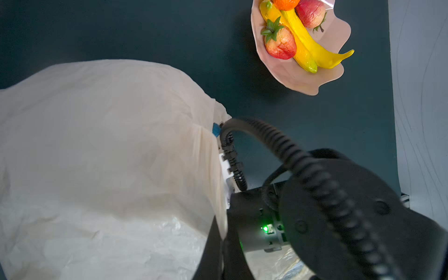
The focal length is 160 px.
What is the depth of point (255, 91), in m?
0.346
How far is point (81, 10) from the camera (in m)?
0.246
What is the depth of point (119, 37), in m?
0.263
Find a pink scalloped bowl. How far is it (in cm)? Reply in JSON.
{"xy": [304, 82], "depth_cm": 34.3}
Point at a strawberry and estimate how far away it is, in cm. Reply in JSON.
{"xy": [279, 37], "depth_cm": 29.2}
